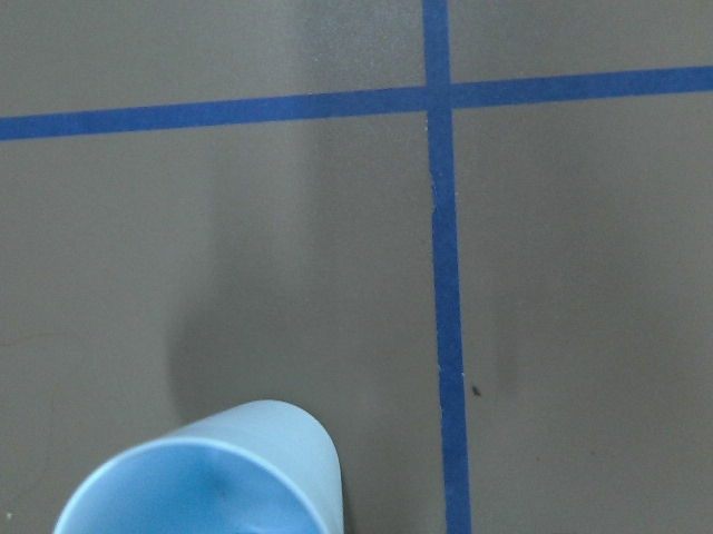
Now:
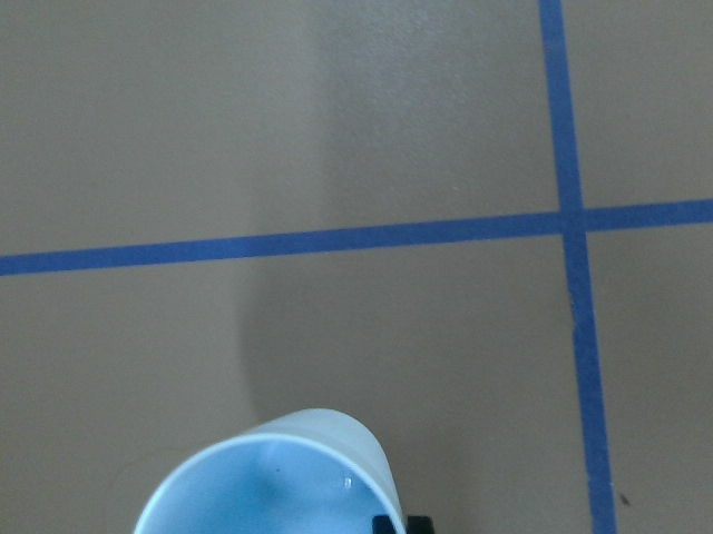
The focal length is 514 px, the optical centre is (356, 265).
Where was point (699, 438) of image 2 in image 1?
[554, 328]
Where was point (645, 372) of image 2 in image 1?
[504, 258]
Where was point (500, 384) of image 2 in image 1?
[354, 269]
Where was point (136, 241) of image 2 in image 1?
out of view
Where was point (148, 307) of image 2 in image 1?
out of view
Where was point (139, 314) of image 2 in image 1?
out of view
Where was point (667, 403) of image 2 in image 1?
[524, 291]
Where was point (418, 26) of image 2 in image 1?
out of view
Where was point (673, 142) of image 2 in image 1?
[547, 16]
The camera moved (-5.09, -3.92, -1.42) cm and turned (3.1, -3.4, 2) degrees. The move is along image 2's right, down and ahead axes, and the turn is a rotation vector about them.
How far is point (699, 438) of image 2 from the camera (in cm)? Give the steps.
In image 1: (554, 328)
Lens distortion: small
Without the rotation = (554, 328) rotated by (-3.1, 3.4, -2) degrees = (594, 351)
Shift in x = 594 - 699 = -105 px
Pixels from centre = 594 - 356 = 238 px
Depth = (focal length * move right - pixels from centre * move ahead) / shift = (514 * (-5.09) - 238 * (-1.42)) / (-105) = (-2616.26 - (-337.96)) / (-105) = -2278.3 / (-105) = 21.7 cm
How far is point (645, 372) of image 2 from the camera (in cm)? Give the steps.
In image 1: (504, 258)
Lens distortion: small
Without the rotation = (504, 258) rotated by (-3.1, 3.4, -2) degrees = (538, 280)
Shift in x = 538 - 645 = -107 px
Pixels from centre = 538 - 356 = 182 px
Depth = (focal length * move right - pixels from centre * move ahead) / shift = (514 * (-5.09) - 182 * (-1.42)) / (-107) = (-2616.26 - (-258.44)) / (-107) = -2357.82 / (-107) = 22.0 cm
